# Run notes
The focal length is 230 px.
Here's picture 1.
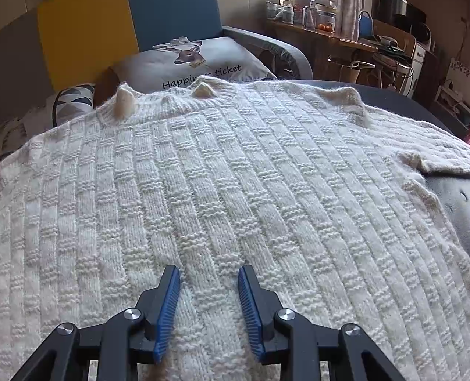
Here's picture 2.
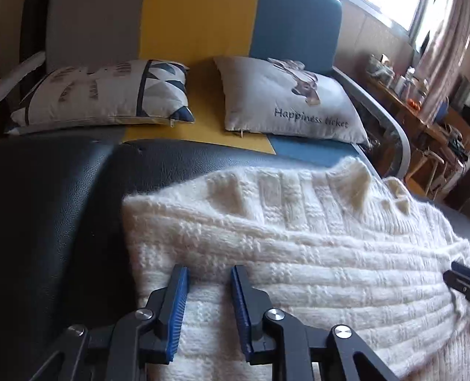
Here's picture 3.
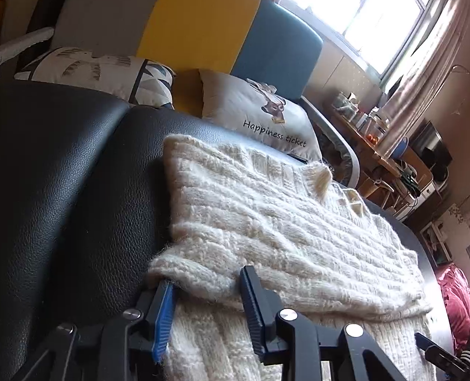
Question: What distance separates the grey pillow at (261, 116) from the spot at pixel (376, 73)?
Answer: 1.33 m

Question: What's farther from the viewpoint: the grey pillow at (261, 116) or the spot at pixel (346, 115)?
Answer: the spot at pixel (346, 115)

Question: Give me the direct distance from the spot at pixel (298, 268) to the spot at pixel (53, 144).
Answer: 0.23 m

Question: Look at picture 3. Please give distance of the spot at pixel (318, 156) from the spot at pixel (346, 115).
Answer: 0.61 m

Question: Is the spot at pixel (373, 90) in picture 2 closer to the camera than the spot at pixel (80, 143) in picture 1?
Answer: nope

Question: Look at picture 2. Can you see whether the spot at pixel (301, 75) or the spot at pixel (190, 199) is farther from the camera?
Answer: the spot at pixel (301, 75)

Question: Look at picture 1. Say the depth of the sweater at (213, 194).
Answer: 0.16 m

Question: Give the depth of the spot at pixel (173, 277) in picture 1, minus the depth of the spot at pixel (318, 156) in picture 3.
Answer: -0.78 m

